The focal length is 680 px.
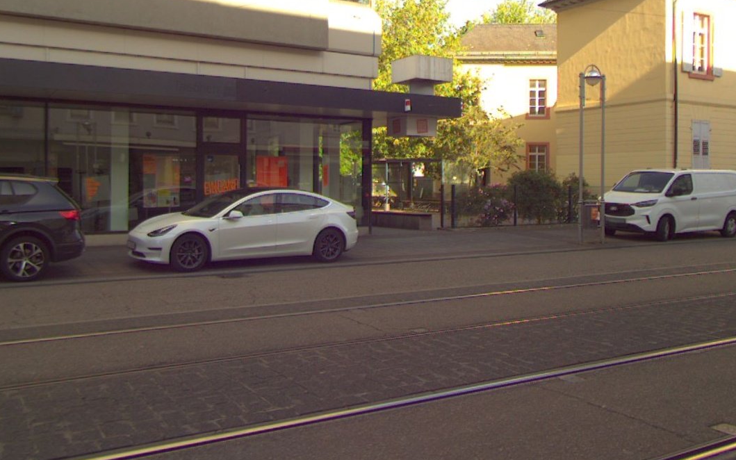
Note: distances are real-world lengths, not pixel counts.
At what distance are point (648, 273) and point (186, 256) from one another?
7635mm

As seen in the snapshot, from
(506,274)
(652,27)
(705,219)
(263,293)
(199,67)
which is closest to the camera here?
(263,293)

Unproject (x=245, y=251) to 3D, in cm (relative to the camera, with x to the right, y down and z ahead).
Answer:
(-231, 37, 1285)

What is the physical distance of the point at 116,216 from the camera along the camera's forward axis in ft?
52.1

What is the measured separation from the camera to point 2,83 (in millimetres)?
13121

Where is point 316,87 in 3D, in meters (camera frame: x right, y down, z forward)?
(-1.23, -3.26, 16.07)

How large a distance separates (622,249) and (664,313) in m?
8.29

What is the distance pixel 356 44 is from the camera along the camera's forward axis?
61.2 feet

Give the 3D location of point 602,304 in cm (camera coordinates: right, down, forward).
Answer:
(256, 78, 768)

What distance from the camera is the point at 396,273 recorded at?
11123mm

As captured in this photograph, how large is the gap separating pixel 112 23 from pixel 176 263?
645cm

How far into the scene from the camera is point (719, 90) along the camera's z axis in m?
27.4

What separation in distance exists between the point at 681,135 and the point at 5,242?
23.9 metres

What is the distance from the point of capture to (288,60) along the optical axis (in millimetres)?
17646

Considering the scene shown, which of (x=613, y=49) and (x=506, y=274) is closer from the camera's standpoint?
(x=506, y=274)

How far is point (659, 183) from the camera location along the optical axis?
63.1 ft

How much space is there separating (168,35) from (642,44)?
60.6ft

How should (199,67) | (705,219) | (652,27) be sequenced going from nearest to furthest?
(199,67), (705,219), (652,27)

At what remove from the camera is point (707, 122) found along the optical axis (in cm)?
2712

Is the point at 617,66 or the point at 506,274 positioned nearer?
the point at 506,274

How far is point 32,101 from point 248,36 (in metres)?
5.95

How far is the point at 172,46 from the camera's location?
16.0 m

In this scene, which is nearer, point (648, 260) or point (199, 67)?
point (648, 260)
